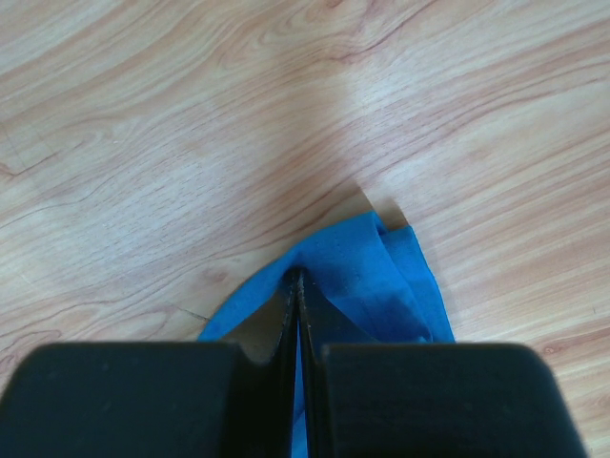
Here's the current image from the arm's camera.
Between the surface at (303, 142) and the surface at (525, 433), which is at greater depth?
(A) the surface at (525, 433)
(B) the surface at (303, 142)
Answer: B
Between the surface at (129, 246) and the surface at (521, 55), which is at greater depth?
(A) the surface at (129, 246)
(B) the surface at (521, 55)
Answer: A
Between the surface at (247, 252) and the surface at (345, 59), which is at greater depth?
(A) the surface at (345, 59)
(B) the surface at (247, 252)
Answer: B
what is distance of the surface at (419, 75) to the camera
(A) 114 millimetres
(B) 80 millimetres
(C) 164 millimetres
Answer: A
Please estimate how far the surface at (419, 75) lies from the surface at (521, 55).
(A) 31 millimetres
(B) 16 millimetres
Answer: A
